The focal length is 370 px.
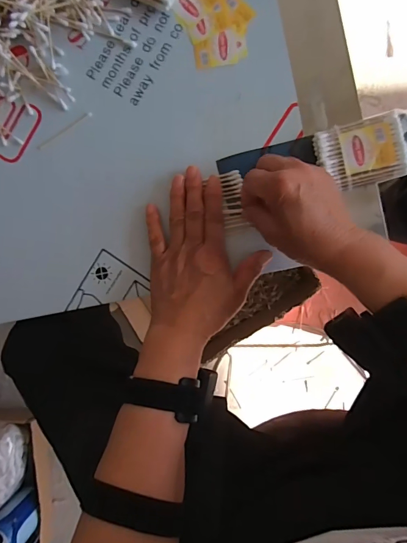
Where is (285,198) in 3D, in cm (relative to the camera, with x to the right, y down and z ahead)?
(6.6, -5.9, 29.5)

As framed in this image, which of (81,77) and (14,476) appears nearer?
(81,77)

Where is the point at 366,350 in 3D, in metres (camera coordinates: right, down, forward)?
(0.134, 0.065, 0.313)

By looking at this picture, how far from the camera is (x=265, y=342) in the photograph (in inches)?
33.09

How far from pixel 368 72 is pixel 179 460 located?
2.734ft

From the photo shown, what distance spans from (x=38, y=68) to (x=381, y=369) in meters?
0.446

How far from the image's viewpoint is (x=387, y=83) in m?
0.781

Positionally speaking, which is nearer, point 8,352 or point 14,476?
point 8,352

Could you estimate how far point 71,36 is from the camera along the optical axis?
1.253ft

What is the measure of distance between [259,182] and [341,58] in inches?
6.37

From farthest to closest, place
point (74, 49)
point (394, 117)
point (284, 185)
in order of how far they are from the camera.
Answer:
point (74, 49)
point (394, 117)
point (284, 185)

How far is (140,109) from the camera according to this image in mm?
382

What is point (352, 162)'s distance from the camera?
0.347m

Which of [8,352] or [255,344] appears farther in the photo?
[255,344]

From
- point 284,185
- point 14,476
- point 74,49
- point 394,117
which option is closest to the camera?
point 284,185

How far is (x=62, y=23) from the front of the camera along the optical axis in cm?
37.1

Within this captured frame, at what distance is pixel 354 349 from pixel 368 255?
0.085 meters

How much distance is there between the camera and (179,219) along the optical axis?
366 mm

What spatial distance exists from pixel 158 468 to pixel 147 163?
0.291m

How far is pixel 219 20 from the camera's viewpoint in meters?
0.362

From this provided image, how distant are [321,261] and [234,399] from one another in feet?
2.060

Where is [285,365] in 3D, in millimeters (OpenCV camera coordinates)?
(181, 208, 835)

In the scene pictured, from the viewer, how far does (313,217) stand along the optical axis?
0.293 metres
